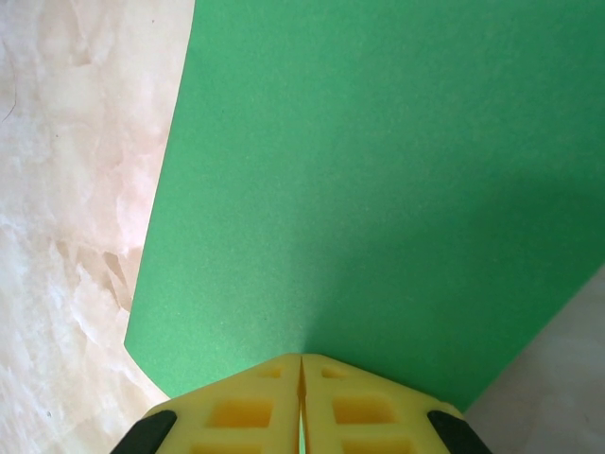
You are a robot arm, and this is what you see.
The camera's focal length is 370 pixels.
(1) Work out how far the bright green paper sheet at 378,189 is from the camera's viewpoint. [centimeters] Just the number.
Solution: 7.4
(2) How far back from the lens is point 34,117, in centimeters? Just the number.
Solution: 14.5
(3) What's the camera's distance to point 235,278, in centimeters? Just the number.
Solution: 10.0
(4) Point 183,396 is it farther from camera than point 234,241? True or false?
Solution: false
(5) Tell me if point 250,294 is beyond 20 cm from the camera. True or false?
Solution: false
